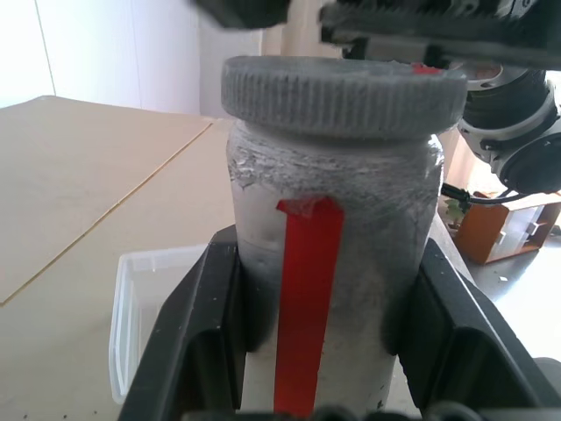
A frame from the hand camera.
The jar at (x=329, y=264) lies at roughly 61 millimetres from the camera.
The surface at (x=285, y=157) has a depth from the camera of 58 millimetres.
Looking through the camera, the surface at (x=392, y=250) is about 63 millimetres away.
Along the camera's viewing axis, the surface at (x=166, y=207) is 404 millimetres out.
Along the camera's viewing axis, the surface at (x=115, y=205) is 397 millimetres out.
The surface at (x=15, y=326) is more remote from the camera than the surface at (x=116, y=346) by 55 millimetres.
